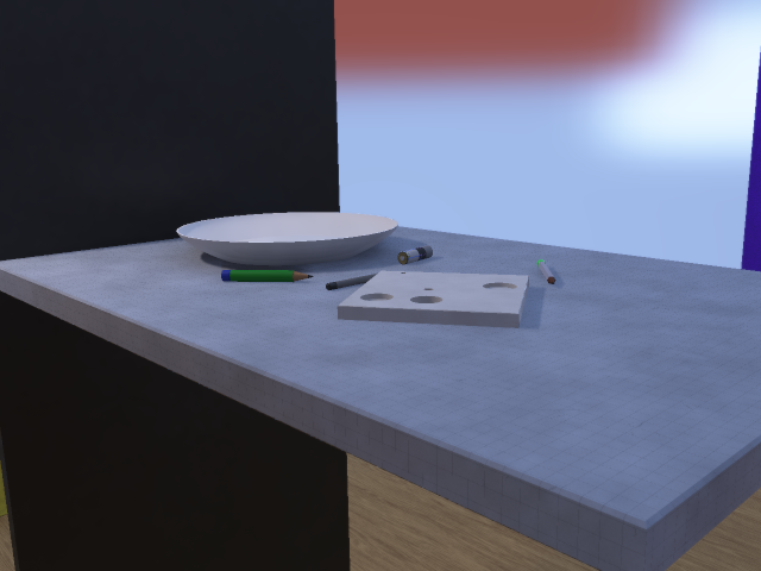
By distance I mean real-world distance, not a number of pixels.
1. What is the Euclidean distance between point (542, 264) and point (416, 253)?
0.141 metres
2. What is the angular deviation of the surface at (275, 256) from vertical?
57°
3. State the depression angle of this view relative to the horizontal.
12°
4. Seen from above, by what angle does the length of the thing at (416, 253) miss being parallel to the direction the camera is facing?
37°
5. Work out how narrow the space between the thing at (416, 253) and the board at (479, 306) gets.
0.090 metres
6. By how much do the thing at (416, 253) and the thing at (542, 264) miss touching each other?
0.123 metres
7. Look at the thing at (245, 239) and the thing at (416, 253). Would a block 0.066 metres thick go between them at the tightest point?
nope
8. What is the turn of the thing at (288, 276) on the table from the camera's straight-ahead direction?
82°
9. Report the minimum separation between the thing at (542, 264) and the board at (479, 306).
0.020 metres
